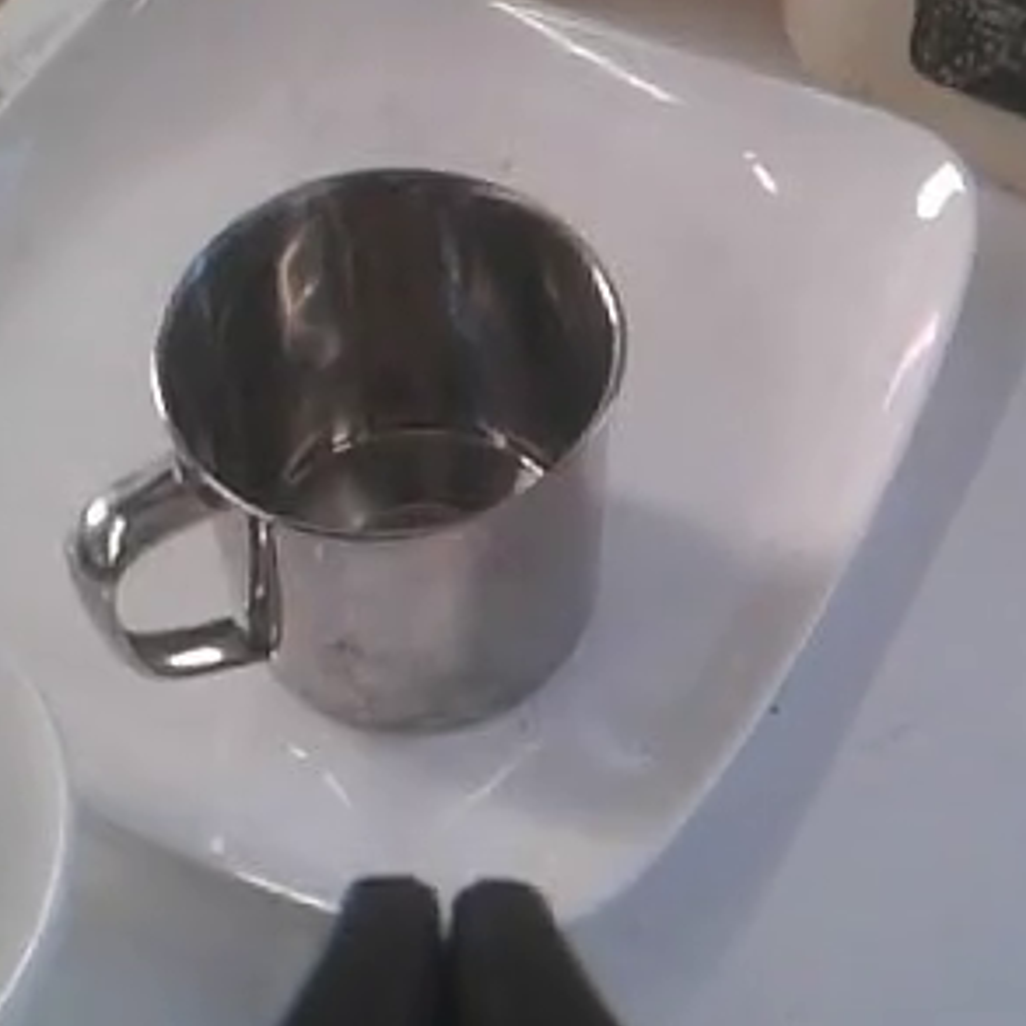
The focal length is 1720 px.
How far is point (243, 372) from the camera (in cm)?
32.9
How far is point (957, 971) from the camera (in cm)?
30.8
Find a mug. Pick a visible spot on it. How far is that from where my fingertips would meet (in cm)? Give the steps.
Where the fingertips would meet: pixel (416, 1020), depth ≈ 12.0 cm
Mug: pixel (397, 344), depth ≈ 35.1 cm
Ahead = object depth - fingertip depth = 35.1 - 12.0 = 23.1 cm
Right of the fingertips ≈ -0.5 cm
Down from the fingertips ≈ -7.6 cm
Total distance = √(ahead² + right² + down²) = √(23.1² + (-0.5)² + (-7.6)²) = 24.3 cm
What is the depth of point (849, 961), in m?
0.311
